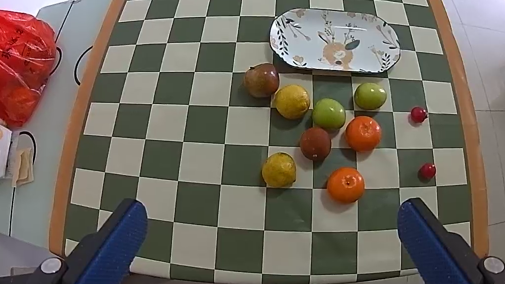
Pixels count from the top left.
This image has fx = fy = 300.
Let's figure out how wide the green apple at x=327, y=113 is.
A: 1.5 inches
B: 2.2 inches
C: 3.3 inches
B
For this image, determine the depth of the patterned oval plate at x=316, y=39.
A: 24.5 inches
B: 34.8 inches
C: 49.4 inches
A
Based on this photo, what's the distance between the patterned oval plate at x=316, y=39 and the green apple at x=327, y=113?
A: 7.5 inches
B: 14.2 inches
A
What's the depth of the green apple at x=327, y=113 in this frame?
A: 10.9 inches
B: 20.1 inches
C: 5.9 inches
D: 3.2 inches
B
